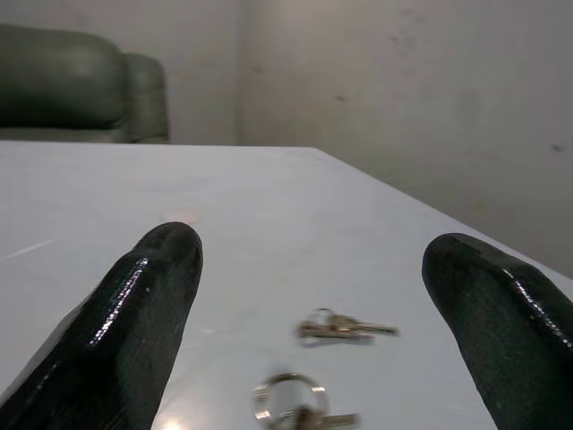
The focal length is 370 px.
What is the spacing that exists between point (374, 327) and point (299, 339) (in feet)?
0.22

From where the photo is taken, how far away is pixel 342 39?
0.96 m

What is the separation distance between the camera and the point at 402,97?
82.6 cm

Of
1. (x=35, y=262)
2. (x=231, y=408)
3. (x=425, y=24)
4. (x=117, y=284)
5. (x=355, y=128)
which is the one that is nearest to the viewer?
(x=117, y=284)

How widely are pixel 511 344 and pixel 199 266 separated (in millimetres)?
76

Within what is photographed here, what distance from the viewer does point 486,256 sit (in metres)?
0.08

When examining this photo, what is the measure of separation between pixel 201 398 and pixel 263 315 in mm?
89

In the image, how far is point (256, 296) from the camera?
322 millimetres

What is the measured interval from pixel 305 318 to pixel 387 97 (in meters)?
0.70

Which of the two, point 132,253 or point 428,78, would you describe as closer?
point 132,253

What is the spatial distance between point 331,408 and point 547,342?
192 millimetres

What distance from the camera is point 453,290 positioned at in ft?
0.29

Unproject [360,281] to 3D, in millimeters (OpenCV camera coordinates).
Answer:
(72, 66, 366)

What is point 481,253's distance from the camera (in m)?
0.08

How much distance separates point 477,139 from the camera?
0.77m

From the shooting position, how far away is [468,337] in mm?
82

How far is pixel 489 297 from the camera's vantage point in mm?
74

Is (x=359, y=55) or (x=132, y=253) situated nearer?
(x=132, y=253)

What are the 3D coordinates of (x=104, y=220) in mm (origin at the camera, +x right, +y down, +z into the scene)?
(-217, 5, 426)

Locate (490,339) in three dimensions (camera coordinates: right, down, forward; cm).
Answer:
(4.1, 2.5, 7.4)

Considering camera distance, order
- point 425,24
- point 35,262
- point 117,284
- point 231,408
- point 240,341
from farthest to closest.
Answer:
point 425,24 → point 35,262 → point 240,341 → point 231,408 → point 117,284

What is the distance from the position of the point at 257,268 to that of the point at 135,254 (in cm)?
29.4

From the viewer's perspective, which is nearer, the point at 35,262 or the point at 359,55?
the point at 35,262
